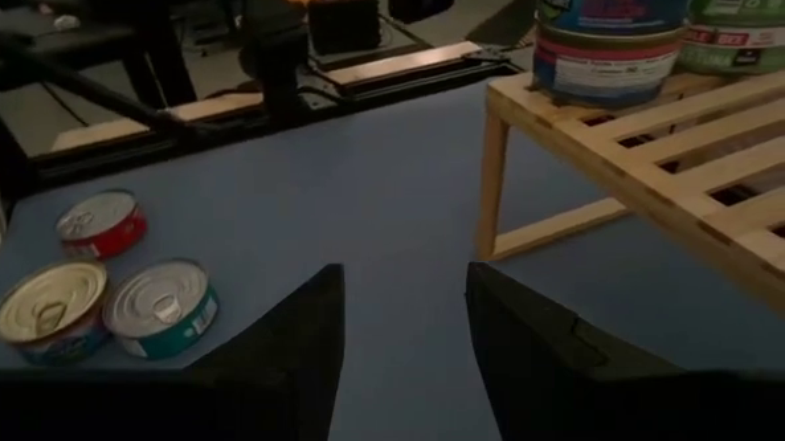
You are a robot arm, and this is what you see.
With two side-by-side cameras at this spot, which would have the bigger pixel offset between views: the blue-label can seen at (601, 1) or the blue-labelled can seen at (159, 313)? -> The blue-label can
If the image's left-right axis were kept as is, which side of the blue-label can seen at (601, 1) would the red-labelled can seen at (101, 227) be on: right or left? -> Left
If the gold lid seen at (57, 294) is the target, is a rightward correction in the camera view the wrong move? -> Yes
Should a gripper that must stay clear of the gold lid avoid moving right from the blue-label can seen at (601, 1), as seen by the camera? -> No
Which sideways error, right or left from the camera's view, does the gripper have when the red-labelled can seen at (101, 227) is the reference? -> Right
